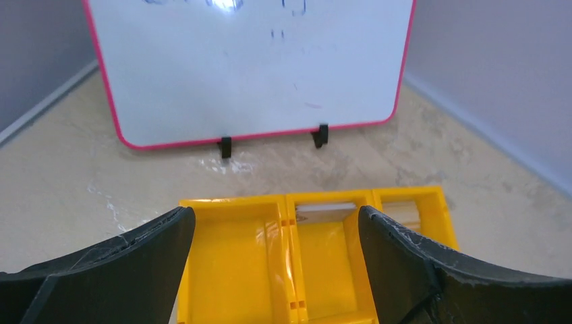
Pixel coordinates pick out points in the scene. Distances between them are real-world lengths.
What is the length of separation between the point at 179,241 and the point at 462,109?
651 mm

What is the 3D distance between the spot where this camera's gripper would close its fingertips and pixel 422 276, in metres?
0.082

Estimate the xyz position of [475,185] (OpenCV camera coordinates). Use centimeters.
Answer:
(35.5, 3.9, 55.0)

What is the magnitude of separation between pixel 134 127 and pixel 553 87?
2.193 ft

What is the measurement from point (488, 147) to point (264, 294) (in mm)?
537

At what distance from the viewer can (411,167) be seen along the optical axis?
519mm

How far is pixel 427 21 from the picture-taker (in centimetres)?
51.0

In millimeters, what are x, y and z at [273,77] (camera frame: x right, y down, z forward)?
(-23, -118, 395)

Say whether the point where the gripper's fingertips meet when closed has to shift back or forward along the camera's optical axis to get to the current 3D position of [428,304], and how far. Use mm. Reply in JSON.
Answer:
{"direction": "back", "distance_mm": 73}

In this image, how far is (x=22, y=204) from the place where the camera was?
0.337 m

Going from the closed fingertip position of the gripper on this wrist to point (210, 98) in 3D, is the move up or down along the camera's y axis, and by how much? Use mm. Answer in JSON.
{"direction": "up", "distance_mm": 112}

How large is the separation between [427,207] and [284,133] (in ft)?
0.783

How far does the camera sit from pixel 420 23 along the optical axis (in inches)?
20.36

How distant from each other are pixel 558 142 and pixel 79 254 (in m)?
0.769

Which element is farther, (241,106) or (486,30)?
(486,30)

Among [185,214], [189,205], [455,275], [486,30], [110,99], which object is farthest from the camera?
[486,30]

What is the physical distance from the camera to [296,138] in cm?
47.1

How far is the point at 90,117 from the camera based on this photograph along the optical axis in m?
0.394

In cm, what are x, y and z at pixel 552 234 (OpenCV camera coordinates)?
(51.3, 13.6, 56.2)

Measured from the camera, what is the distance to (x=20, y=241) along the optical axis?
1.062ft

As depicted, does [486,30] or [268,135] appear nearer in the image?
[268,135]

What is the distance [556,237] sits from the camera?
1.844 feet

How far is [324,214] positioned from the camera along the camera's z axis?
396 millimetres

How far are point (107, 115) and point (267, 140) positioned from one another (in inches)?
8.97

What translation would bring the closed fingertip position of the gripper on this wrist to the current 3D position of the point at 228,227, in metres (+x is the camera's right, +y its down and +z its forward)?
(-0.075, 0.058, 0.240)

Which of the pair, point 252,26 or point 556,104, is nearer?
point 252,26

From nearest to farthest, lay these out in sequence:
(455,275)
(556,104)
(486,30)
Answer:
(455,275) < (486,30) < (556,104)
